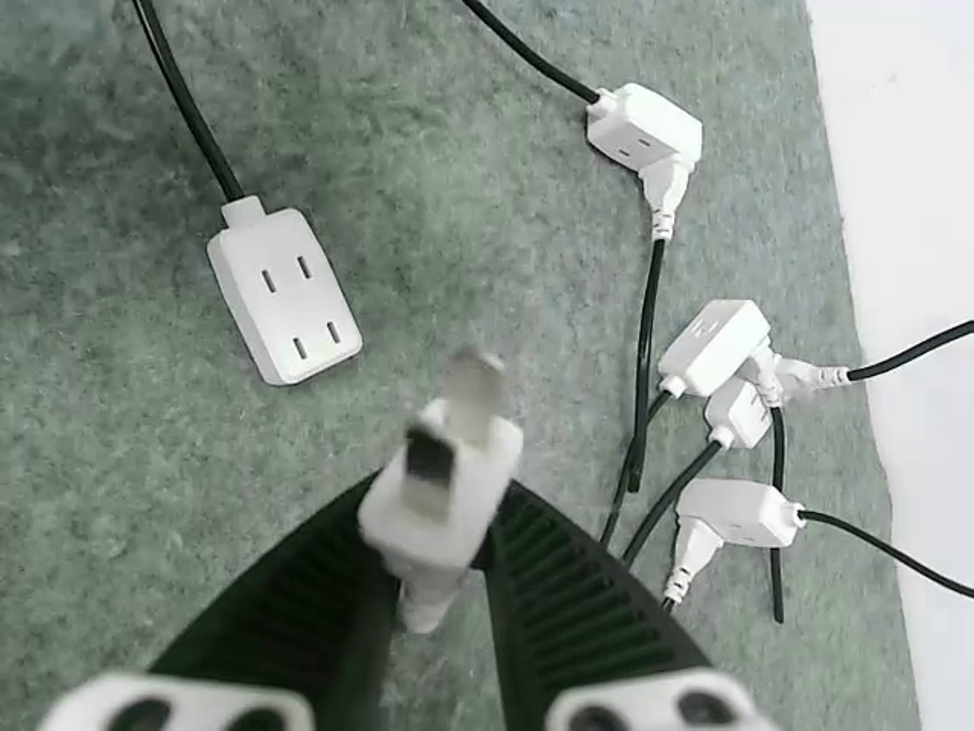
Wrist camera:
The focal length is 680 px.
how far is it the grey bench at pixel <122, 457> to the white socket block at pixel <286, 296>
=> 6.6 centimeters
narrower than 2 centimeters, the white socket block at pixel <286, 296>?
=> no
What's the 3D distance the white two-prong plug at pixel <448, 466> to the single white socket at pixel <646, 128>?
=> 22.8 centimeters
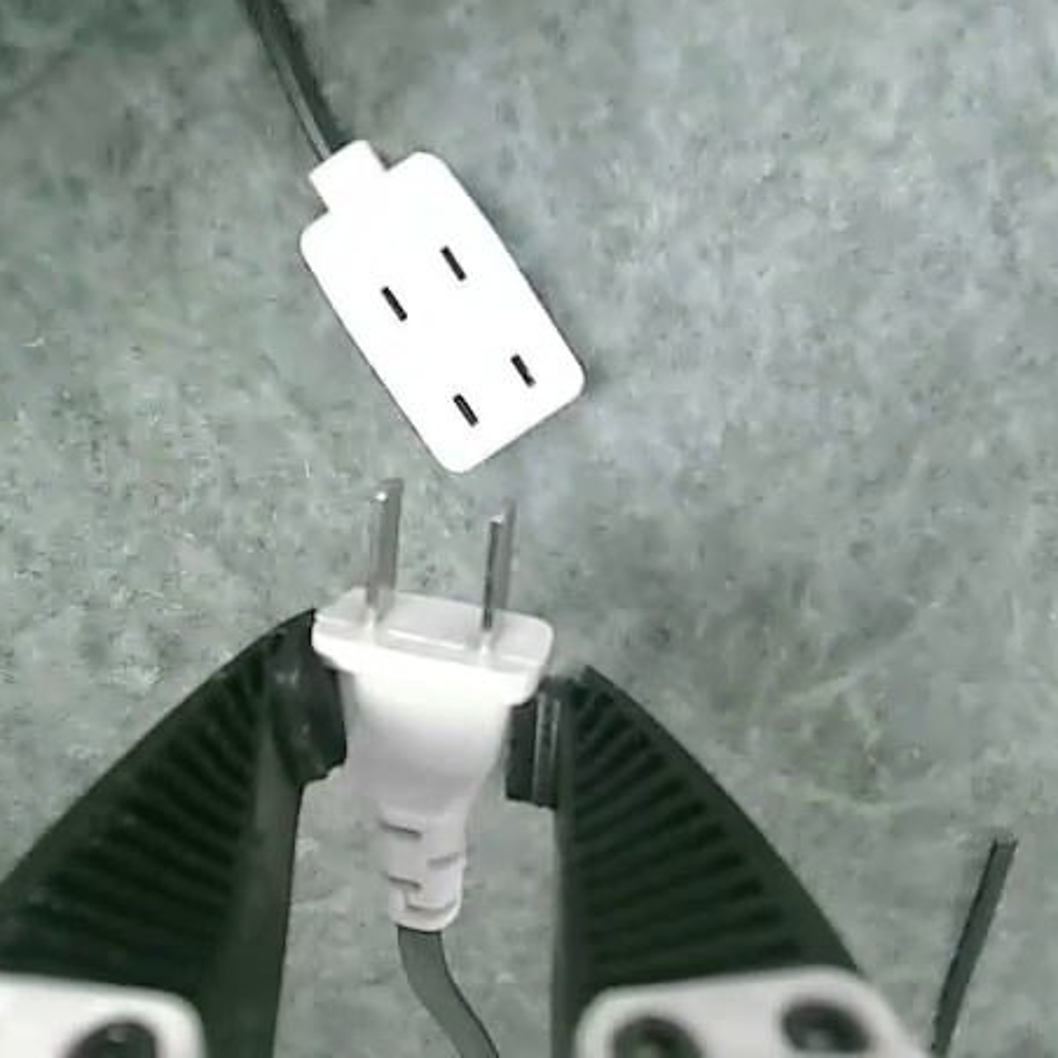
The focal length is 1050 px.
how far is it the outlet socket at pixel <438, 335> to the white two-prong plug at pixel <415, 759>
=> 7.9 centimeters
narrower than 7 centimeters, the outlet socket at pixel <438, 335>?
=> yes
